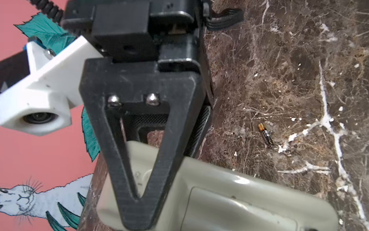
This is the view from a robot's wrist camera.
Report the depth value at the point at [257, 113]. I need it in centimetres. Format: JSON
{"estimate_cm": 34.3}
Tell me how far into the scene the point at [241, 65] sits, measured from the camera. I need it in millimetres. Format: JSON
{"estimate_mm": 406}
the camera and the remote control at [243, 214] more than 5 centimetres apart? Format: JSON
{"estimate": true}
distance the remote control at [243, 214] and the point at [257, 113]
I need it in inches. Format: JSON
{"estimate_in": 10.8}
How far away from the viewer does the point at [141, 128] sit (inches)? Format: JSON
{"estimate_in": 5.8}
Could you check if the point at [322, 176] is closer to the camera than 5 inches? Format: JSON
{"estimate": false}
